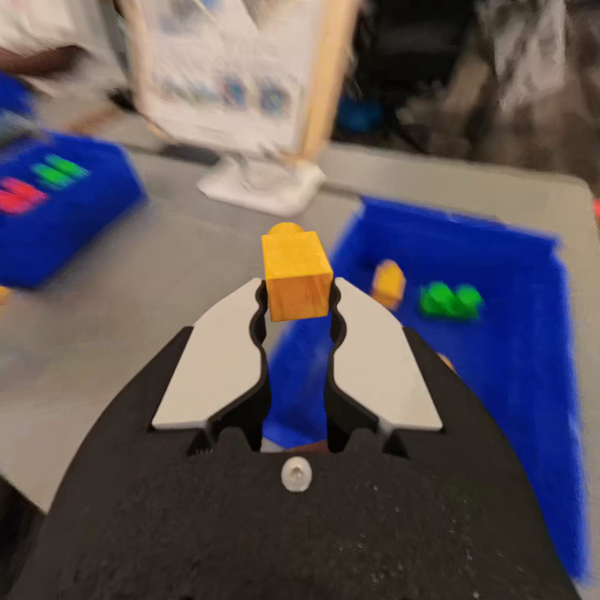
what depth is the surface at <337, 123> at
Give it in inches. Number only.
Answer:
78.8
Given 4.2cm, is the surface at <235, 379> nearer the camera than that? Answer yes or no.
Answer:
No
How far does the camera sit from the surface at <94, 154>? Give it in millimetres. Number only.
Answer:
504
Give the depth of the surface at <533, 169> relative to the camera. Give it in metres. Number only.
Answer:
1.617
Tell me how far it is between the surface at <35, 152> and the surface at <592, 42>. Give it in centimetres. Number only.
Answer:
507.1
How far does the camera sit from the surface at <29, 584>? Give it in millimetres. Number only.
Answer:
40
